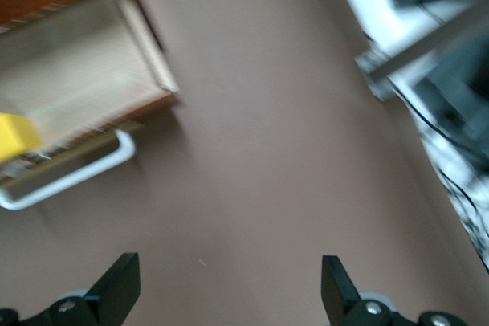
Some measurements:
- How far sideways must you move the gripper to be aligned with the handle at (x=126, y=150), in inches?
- left by 8 in
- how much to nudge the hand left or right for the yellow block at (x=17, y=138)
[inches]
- left by 10 in
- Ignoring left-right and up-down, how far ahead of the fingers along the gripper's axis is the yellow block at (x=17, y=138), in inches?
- approx. 8 in
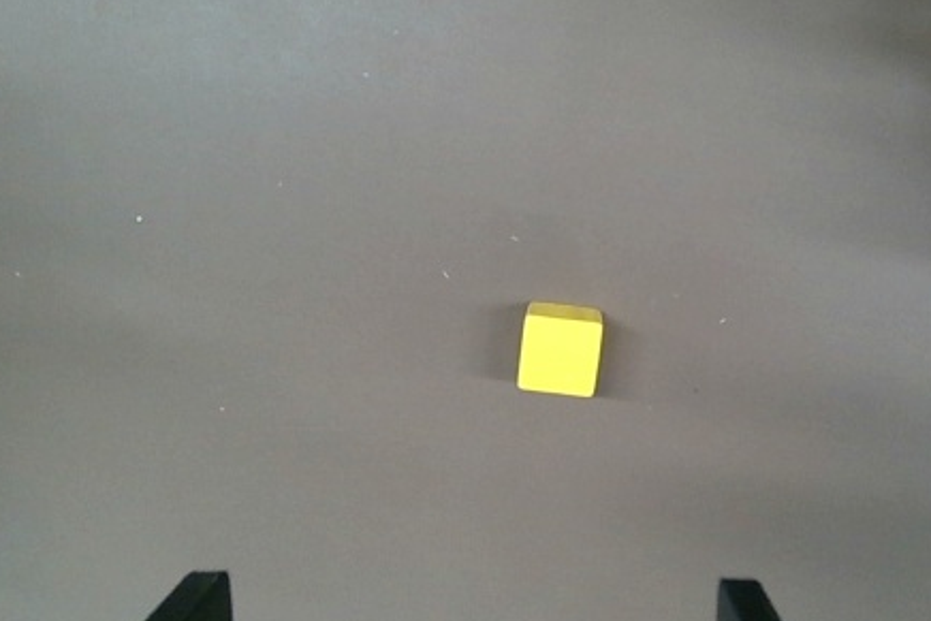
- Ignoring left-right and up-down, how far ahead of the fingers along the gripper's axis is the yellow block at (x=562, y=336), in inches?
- approx. 14 in
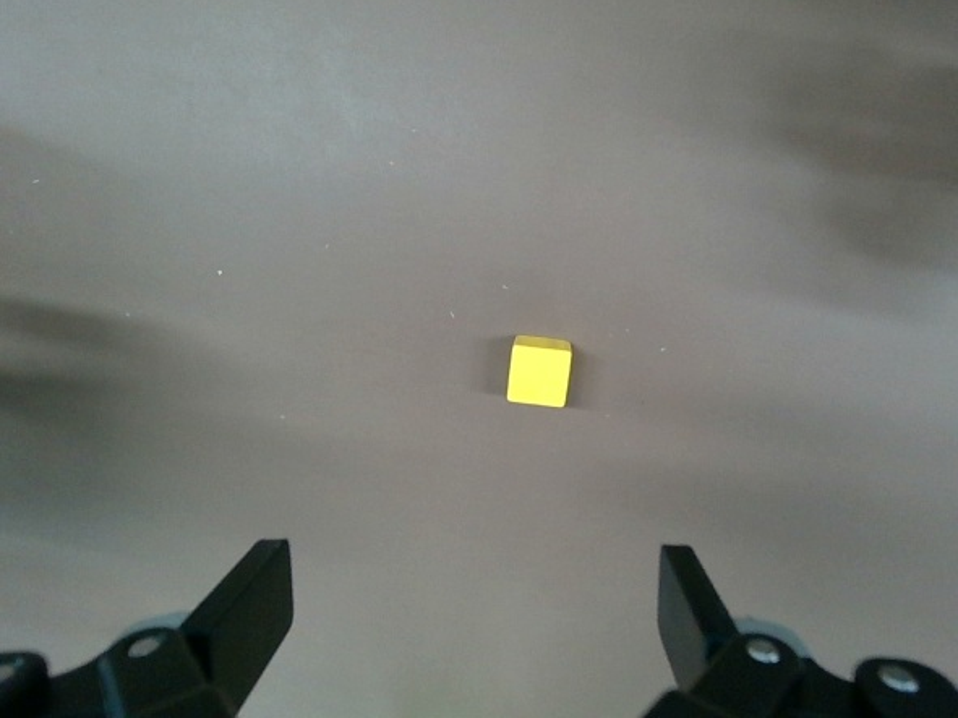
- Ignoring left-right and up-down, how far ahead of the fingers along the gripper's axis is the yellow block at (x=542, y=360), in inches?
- approx. 14 in
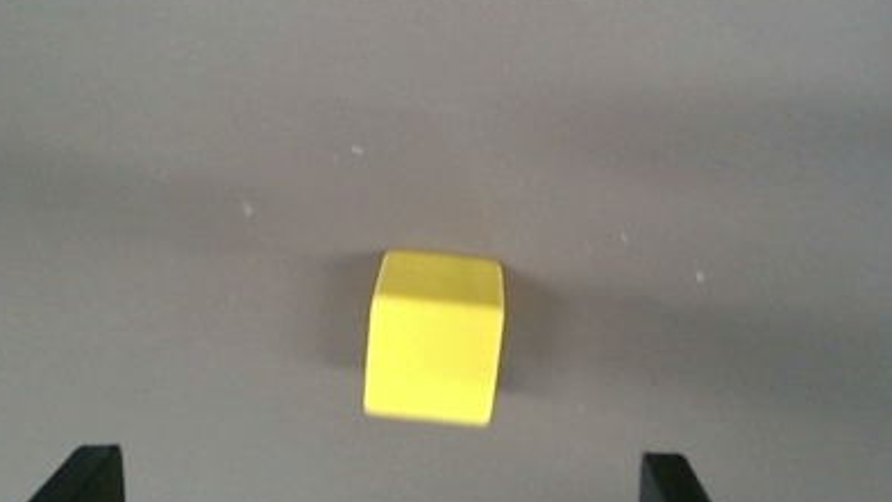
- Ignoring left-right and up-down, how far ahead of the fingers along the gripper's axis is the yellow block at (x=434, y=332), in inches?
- approx. 6 in
